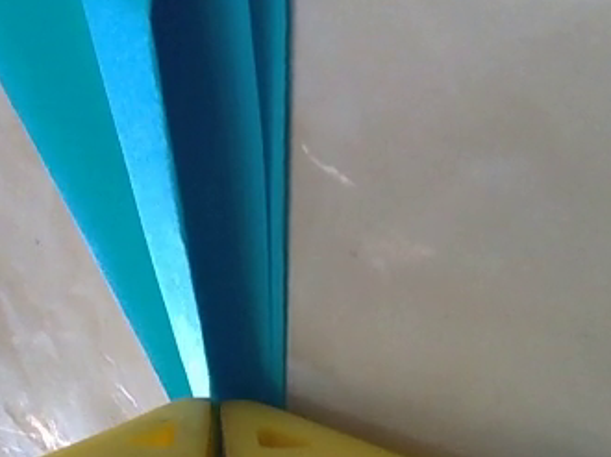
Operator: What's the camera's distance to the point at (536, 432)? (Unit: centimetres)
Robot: 7.2 centimetres
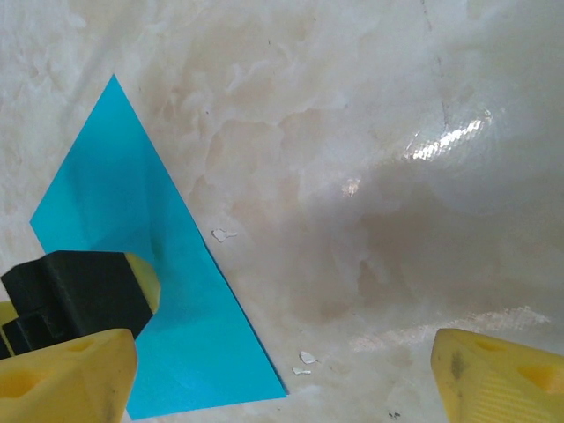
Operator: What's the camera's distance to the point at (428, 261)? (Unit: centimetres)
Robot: 12.1 centimetres
